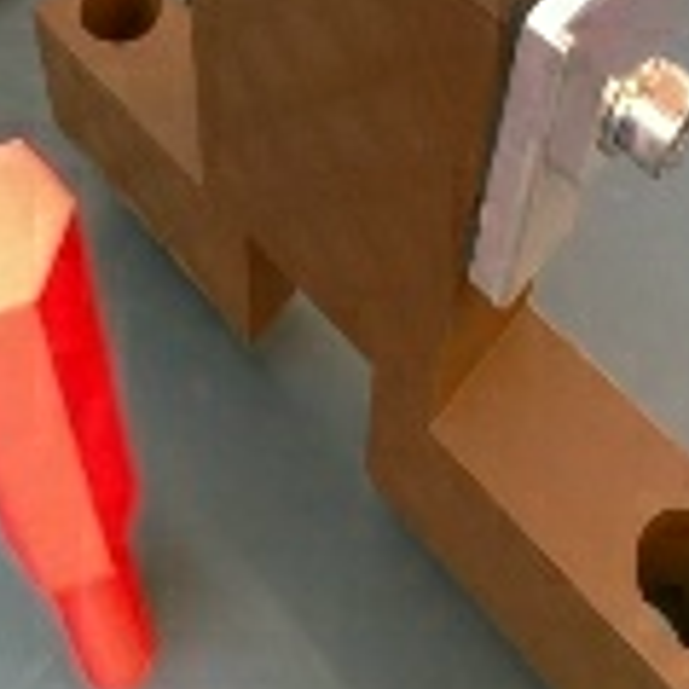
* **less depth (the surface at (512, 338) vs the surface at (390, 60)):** surface at (390, 60)
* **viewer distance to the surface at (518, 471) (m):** 0.175
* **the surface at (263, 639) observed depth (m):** 0.190
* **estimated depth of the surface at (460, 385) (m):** 0.182
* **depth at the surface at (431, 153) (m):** 0.137
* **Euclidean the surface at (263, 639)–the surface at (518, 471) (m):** 0.059
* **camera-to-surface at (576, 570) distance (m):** 0.168
